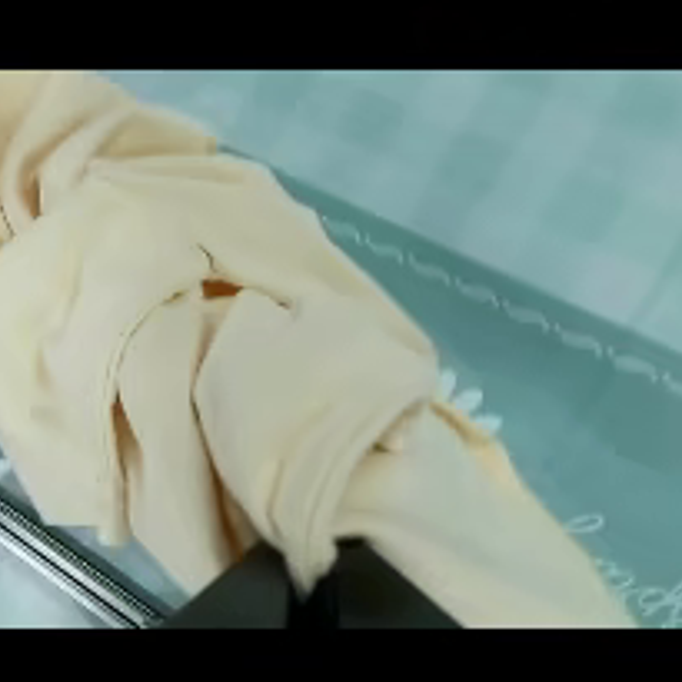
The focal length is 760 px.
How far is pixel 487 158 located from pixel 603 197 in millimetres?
79

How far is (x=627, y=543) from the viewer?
0.46 m

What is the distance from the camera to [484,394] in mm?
496

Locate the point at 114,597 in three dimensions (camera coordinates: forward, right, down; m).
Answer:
(0.549, -0.168, 0.191)

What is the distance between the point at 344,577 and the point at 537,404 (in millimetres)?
357

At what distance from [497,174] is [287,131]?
155 mm

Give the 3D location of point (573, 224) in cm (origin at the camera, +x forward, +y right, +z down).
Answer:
(50.2, 14.8, -7.4)

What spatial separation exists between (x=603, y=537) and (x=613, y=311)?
0.14 metres

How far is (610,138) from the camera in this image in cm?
50.6

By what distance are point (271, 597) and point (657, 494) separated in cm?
38.0

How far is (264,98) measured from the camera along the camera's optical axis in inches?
22.58

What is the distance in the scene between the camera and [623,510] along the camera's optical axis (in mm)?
465

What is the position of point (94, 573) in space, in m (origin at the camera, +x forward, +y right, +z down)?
(0.558, -0.186, 0.176)

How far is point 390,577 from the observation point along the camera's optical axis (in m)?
0.15

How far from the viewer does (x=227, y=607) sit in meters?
0.13

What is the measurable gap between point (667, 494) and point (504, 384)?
0.376ft

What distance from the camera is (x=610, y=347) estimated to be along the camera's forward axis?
48.2 centimetres

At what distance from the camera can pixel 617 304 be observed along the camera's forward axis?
48.6cm
